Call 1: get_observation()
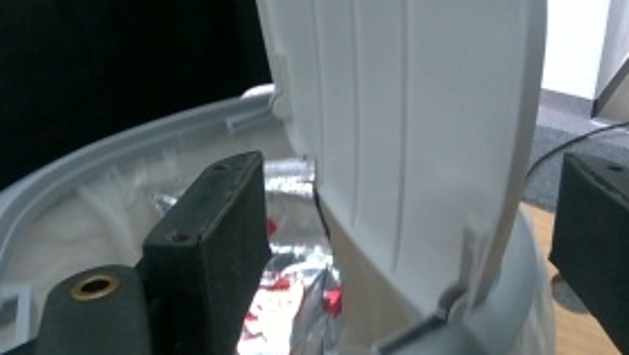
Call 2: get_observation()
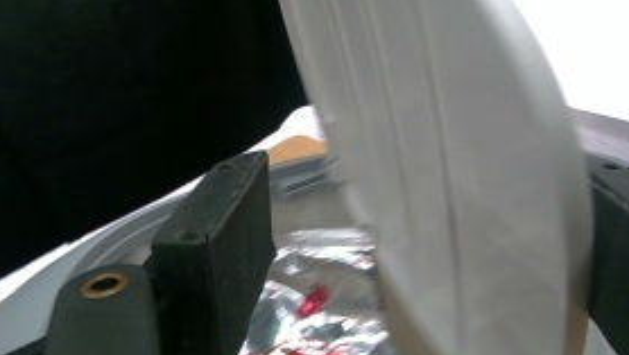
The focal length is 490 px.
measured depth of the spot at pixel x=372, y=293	21.9 cm
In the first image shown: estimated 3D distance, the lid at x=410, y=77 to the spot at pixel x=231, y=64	160.7 cm
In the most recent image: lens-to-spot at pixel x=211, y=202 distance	8.4 cm
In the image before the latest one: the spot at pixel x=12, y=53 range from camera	120.7 cm
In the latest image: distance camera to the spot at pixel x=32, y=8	115.5 cm
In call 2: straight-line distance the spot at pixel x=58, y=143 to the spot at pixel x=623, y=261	140.6 cm
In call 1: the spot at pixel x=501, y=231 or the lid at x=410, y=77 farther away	the lid at x=410, y=77
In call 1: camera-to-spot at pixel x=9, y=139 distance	127.6 cm
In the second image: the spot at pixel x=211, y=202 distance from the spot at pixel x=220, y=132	152.6 cm
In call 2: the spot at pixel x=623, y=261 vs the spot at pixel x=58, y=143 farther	the spot at pixel x=58, y=143
